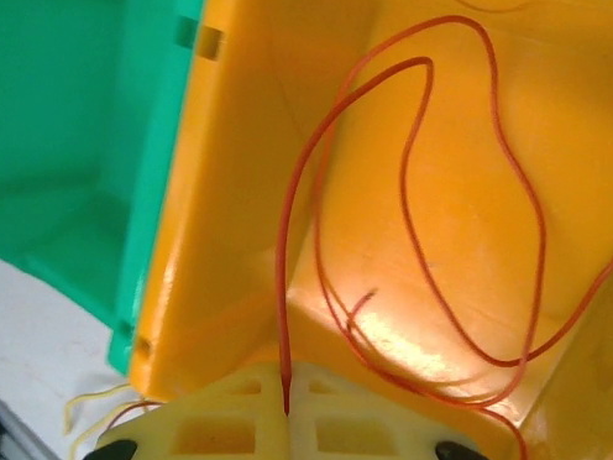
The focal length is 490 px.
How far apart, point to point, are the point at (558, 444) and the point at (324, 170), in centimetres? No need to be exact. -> 11 cm
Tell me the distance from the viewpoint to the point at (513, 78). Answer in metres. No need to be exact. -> 0.15 m
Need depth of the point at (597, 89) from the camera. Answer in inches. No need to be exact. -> 6 in
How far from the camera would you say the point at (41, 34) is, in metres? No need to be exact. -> 0.19 m
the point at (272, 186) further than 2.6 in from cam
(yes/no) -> Yes
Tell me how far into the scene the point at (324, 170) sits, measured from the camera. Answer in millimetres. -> 183 mm
